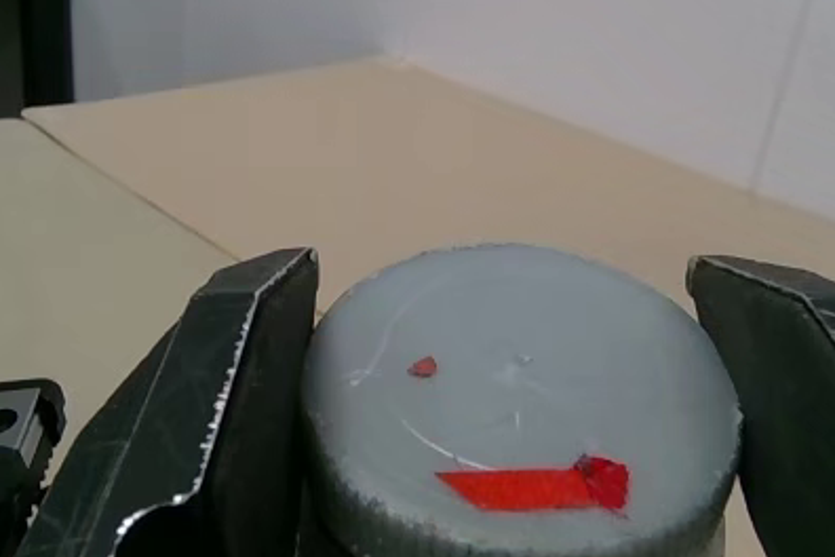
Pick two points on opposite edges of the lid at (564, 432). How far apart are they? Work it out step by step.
Physical size ≈ 4.0 cm
Endpoints: (311, 432), (736, 432)
Size in the image = 736 − 311 = 425 px
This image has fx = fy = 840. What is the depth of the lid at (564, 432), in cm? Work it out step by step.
Depth = focal length × physical size / size in the image = 840 × 4.0 / 425 = 7.9 cm
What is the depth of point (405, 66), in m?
0.928
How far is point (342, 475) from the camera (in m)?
0.072
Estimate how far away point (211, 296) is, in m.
0.078
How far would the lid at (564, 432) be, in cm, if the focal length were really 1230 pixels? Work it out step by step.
Depth = focal length × physical size / size in the image = 1230 × 4.0 / 425 = 11.6 cm
